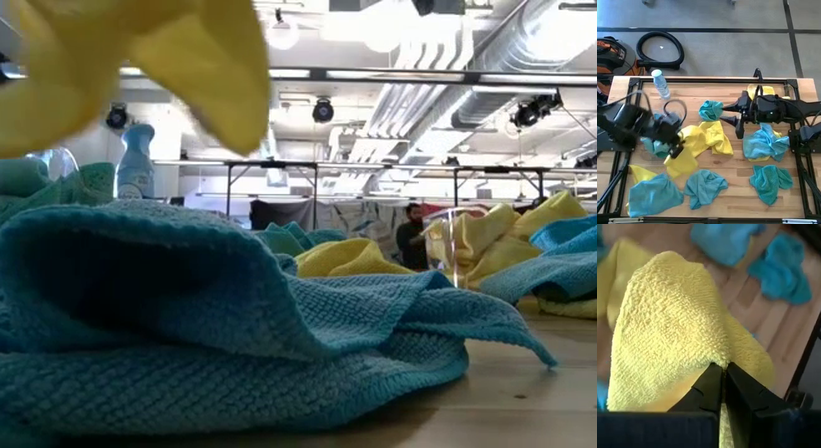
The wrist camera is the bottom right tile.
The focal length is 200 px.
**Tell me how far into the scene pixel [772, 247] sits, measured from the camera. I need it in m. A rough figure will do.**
0.48 m or so.

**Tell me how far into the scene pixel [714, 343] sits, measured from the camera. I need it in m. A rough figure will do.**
0.11 m or so.

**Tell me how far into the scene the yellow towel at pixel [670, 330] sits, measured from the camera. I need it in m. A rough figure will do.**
0.12 m or so.

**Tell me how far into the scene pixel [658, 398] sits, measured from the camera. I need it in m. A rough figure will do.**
0.12 m or so.

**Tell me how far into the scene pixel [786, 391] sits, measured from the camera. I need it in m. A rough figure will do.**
0.47 m or so.

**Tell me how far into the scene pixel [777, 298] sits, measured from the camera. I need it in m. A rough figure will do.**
0.51 m or so.

